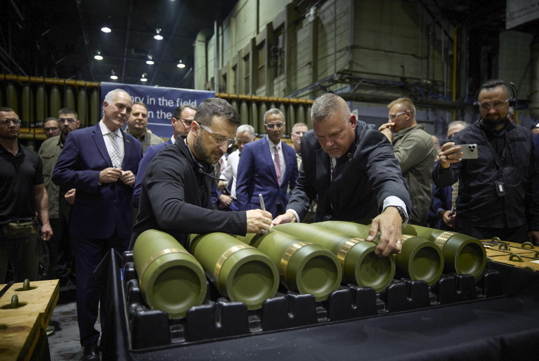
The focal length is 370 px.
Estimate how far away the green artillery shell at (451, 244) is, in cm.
147.3
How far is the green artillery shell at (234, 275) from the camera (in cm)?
116.6
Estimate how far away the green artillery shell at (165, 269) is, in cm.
109.9
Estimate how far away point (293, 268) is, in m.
1.24
